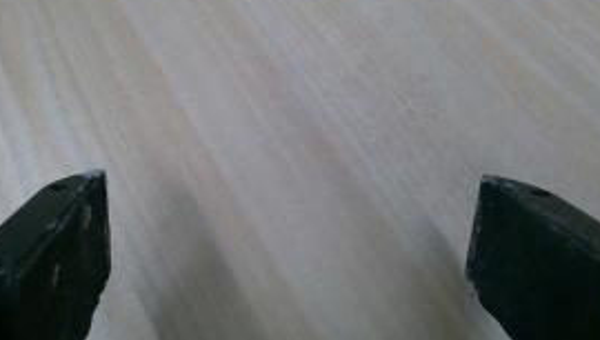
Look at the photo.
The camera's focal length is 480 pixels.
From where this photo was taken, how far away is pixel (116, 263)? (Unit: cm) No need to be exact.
roughly 12 cm
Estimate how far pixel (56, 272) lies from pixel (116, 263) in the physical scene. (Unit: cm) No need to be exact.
roughly 5 cm
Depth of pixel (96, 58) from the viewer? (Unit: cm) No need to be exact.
roughly 14 cm
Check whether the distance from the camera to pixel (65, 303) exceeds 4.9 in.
no
